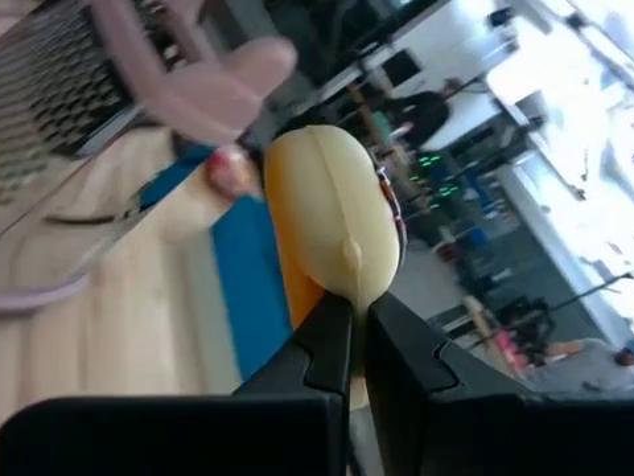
From where this photo was taken, how far away is pixel (x=15, y=185), in m?
=> Around 0.23 meters
Estimate how far from the lens pixel (x=565, y=302) is. (Unit: m)
=> Around 4.04 meters
Next: pixel (x=432, y=49) or pixel (x=326, y=337), which is closer to the camera?
=> Pixel (x=326, y=337)
I'd like the distance from the camera to pixel (x=238, y=243). (Unit: m)
=> Around 0.54 meters
